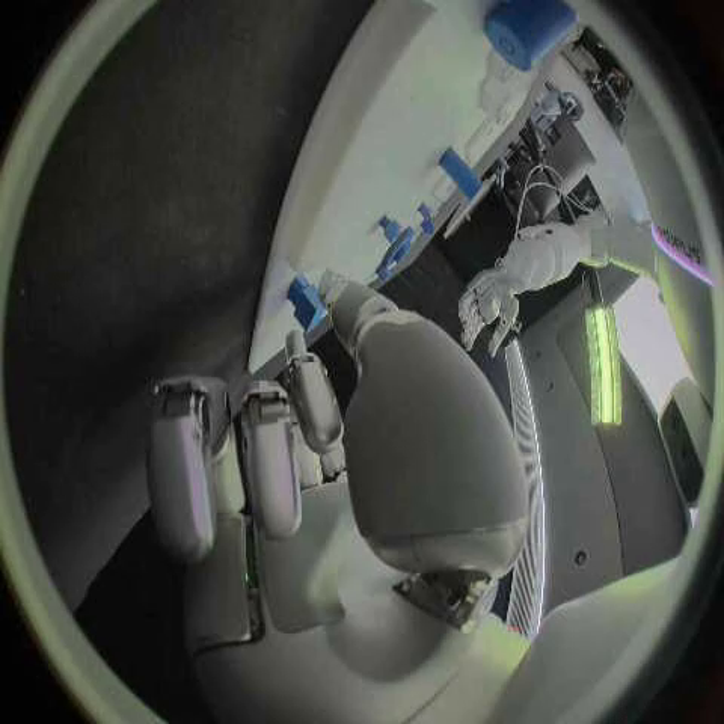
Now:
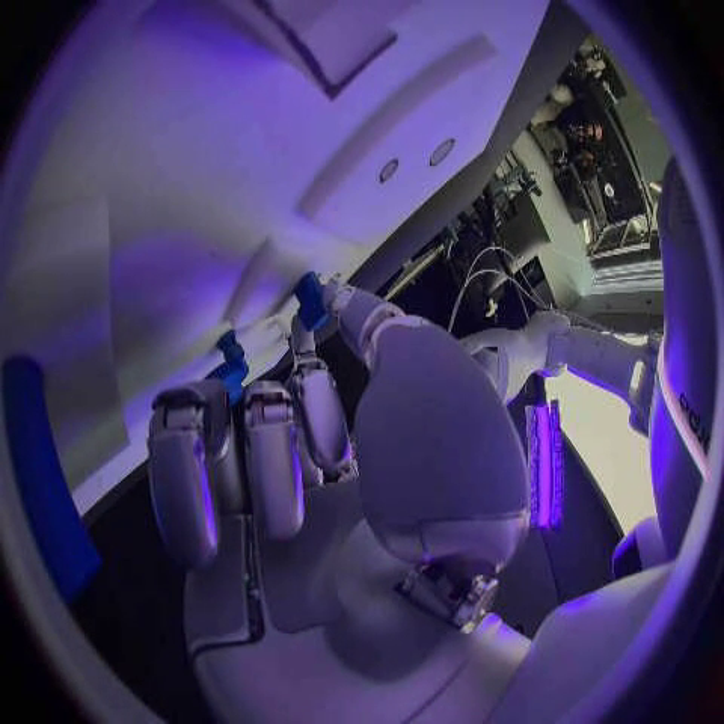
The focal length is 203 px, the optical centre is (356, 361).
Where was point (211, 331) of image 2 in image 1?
[424, 194]
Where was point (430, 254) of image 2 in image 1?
[483, 186]
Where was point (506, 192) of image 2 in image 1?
[547, 116]
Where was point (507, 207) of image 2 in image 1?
[550, 130]
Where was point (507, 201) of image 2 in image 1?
[549, 124]
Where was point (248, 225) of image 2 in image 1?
[456, 148]
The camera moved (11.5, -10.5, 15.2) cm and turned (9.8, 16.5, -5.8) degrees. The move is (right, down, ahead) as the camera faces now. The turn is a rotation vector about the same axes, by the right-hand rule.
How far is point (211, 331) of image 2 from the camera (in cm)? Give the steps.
Match in image 1: (424, 194)
Lens distortion: too large to triangulate
Depth ~ 10.0 cm
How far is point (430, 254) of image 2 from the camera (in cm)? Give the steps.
Match in image 1: (483, 186)
Lens distortion: too large to triangulate
Depth ~ 131.2 cm
